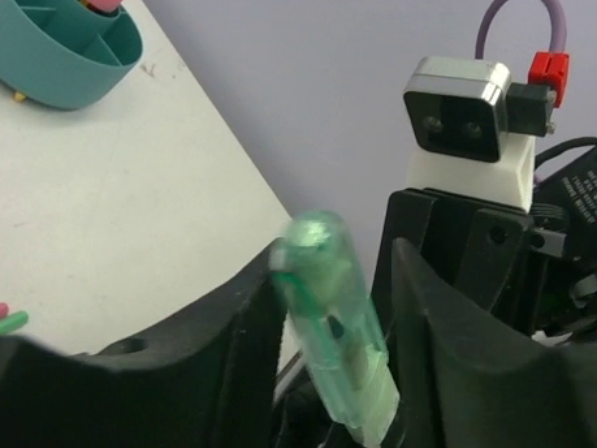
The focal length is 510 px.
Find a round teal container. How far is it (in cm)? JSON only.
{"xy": [61, 52], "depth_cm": 48.0}
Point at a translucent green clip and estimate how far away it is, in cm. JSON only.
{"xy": [316, 270], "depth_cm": 12.3}
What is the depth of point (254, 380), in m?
0.101
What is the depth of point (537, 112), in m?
0.206
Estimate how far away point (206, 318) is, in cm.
9.0
